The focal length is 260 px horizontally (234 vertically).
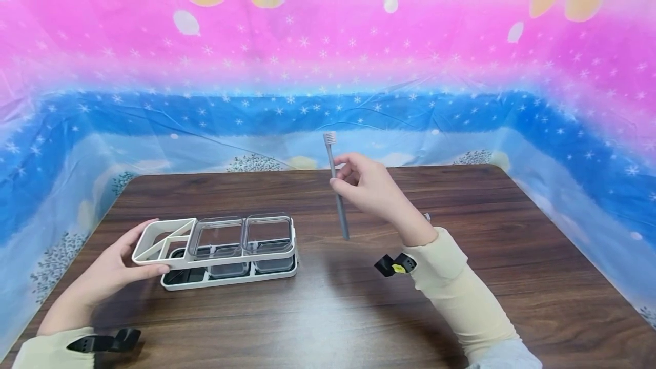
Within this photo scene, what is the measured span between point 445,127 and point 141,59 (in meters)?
0.668

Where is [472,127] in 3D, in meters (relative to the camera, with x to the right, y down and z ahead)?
(0.362, -0.168, 0.665)

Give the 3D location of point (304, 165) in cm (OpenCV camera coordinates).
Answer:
(-7.4, -6.2, 67.9)

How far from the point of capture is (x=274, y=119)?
57.8cm

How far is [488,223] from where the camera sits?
58.6 centimetres

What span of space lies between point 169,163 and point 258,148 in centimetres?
22.0

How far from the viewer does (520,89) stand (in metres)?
0.644

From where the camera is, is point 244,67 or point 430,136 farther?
point 430,136

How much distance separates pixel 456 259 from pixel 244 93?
1.648 feet

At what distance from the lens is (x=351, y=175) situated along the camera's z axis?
382mm

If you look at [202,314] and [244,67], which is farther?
[244,67]

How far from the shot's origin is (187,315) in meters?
0.406

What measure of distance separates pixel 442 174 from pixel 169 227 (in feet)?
2.147

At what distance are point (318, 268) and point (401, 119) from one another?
17.17 inches

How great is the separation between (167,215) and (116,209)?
11.9 cm

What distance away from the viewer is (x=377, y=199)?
0.319m

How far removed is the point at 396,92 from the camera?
59.1 centimetres

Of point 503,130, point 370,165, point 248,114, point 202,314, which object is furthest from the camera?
point 503,130

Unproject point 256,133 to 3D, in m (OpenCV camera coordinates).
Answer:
(-0.177, -0.137, 0.599)

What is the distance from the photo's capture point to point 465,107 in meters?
0.618

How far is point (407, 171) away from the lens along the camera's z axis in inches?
28.44

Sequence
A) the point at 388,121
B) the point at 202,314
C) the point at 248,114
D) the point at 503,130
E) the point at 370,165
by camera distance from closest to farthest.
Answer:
the point at 370,165, the point at 202,314, the point at 248,114, the point at 388,121, the point at 503,130

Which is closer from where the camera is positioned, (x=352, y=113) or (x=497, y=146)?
(x=352, y=113)
